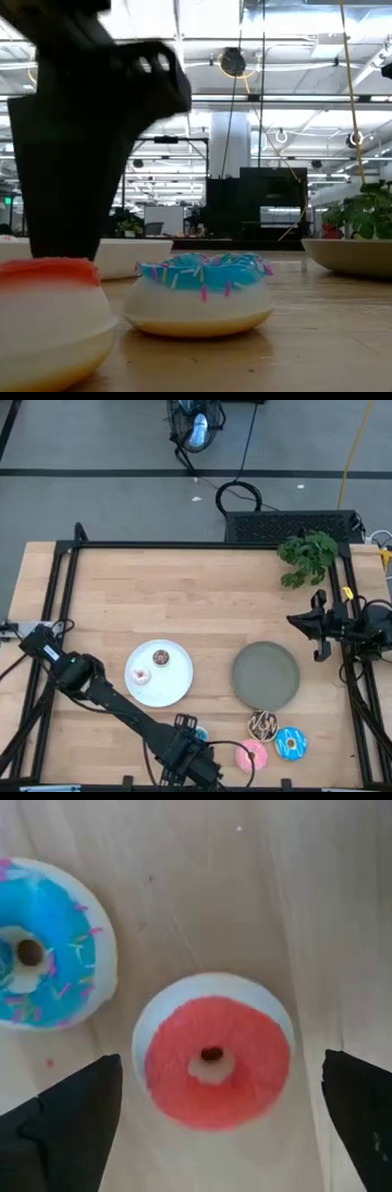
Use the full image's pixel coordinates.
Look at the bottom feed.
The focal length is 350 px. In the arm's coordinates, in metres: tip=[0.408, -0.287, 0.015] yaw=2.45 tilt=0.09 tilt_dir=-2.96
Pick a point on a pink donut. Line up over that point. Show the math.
Pink donut: pixel (215, 1064)
Spot straight below the gripper: (219, 1060)
Error right in the picture ≈ -0.002 m
Error up in the picture ≈ -0.001 m
Picture right, in the arm's axes = (cos(yaw), sin(yaw)) = (cos(2.45), sin(2.45)) = (-0.770, 0.638)
Picture up, in the arm's axes = (-sin(yaw), cos(yaw)) = (-0.638, -0.770)
Move = error right × picture right + error up × picture up = -0.002 × (-0.770, 0.638) + (-0.001) × (-0.638, -0.770) = (0.002, -0.001) m
Goal = tip + move = (0.408, -0.287) + (0.002, -0.001) = (0.410, -0.288) m
Distance to move = √(0.002² + (-0.001)²) = 0.002 m
Lined up before the move (within 0.02 m)? 0.002 < 0.02, so yes
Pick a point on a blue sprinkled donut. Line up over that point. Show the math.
Blue sprinkled donut: pixel (23, 942)
Spot straight below the gripper: (219, 1060)
Error right in the picture ≈ -0.056 m
Error up in the picture ≈ 0.037 m
Picture right, in the arm's axes = (cos(yaw), sin(yaw)) = (cos(2.45), sin(2.45)) = (-0.770, 0.638)
Picture up, in the arm's axes = (-sin(yaw), cos(yaw)) = (-0.638, -0.770)
Move = error right × picture right + error up × picture up = -0.056 × (-0.770, 0.638) + 0.037 × (-0.638, -0.770) = (0.020, -0.064) m
Goal = tip + move = (0.408, -0.287) + (0.020, -0.064) = (0.428, -0.351) m
Distance to move = √(0.020² + (-0.064)²) = 0.067 m
Lined up before the move (within 0.02 m)? 0.067 ≥ 0.02, so no
